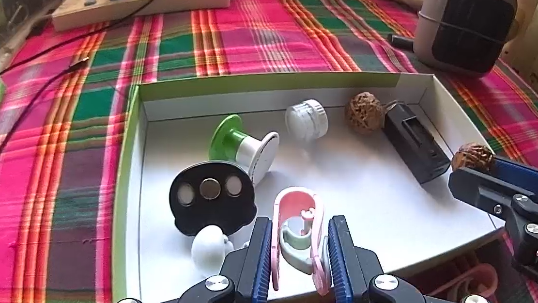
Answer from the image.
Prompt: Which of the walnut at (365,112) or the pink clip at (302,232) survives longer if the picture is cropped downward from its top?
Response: The pink clip

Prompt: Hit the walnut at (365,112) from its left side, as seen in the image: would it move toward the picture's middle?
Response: No

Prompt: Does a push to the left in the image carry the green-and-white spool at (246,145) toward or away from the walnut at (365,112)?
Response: Away from

